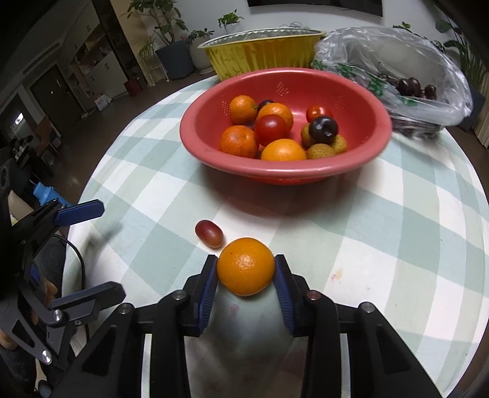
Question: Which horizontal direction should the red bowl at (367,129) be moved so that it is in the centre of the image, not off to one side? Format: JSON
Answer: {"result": "left"}

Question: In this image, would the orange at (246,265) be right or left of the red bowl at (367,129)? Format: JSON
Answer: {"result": "left"}

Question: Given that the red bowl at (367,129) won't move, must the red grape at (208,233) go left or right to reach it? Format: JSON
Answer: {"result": "right"}

